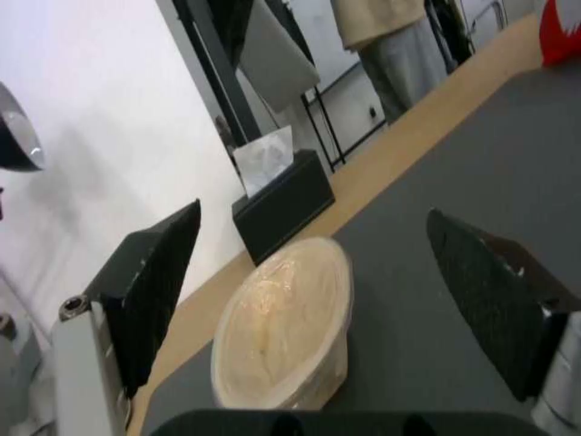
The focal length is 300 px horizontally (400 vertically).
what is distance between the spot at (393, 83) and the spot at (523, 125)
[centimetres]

Roughly 91.1 centimetres.

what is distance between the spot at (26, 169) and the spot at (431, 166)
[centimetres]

Roughly 68.0 centimetres.

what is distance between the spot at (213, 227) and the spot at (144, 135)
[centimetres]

Roughly 22.7 centimetres.

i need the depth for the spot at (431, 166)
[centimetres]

Maybe 47.7 centimetres.

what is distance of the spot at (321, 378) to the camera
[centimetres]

That's 21.4 centimetres.

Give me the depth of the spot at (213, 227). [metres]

Roughly 0.738 metres from the viewpoint.

